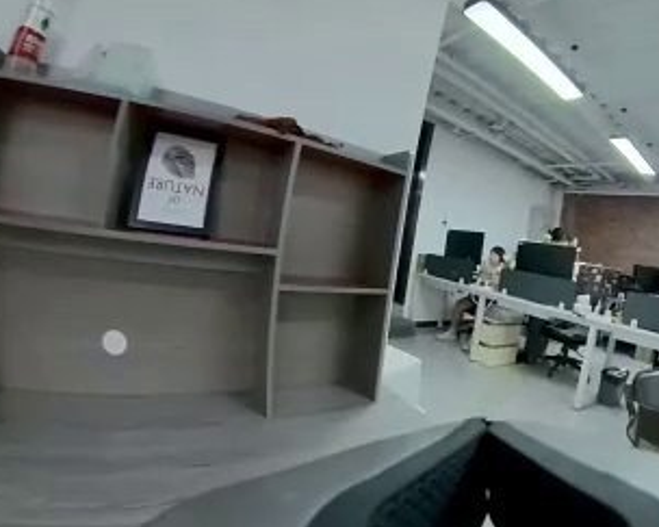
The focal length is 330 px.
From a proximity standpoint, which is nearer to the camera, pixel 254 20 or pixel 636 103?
pixel 254 20

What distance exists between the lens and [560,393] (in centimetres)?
224.0

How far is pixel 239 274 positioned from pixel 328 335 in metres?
0.268

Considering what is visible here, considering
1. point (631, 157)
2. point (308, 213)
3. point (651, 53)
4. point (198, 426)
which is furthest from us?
point (631, 157)

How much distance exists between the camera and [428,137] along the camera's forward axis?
3.927 metres

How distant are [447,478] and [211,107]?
0.783 metres

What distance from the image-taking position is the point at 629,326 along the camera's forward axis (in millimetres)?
1577

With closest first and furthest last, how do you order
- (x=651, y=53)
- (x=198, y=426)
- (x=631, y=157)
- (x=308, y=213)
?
(x=198, y=426) → (x=308, y=213) → (x=651, y=53) → (x=631, y=157)

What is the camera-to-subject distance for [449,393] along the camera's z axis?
240.3 cm

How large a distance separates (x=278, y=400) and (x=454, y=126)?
4147mm

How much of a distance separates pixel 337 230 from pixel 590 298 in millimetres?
2358

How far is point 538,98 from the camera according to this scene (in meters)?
2.719

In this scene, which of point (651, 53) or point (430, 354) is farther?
point (430, 354)

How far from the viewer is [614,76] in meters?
1.867

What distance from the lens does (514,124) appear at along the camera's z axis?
3.479 meters

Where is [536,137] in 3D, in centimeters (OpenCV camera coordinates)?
(255.3, -170.7, 347.6)

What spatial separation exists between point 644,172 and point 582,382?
2961 mm

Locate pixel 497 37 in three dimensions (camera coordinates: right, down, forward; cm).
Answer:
(90.2, -142.4, 158.4)

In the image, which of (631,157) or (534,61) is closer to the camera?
(534,61)

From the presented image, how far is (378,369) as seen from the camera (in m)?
0.784

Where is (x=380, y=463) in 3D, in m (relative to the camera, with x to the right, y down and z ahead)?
(0.010, 0.053, 0.081)

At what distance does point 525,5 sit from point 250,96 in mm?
2101

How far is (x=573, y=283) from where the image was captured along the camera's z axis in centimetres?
205.7
